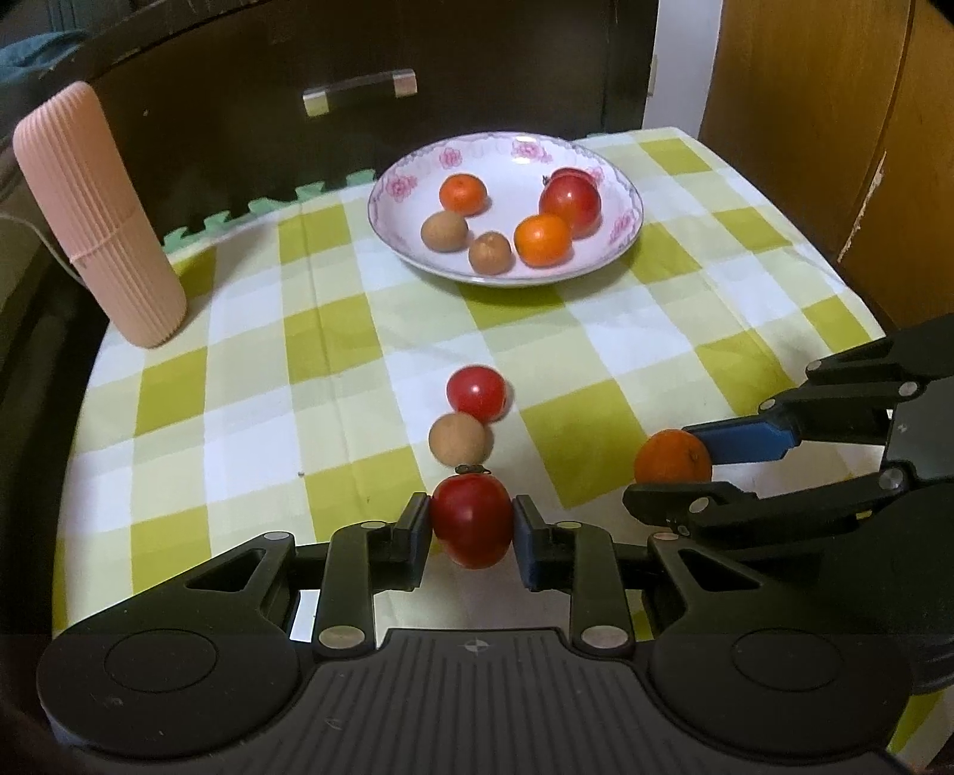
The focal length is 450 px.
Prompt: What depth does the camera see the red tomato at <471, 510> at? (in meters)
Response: 0.143 meters

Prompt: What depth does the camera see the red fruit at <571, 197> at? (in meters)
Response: 0.255 meters

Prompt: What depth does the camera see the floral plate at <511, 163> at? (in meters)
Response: 0.322 meters

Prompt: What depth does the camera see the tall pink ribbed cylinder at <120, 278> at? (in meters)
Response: 0.199 meters

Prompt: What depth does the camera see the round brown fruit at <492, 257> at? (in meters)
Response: 0.249 meters

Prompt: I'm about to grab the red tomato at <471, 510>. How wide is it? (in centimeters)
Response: 3.3 centimeters

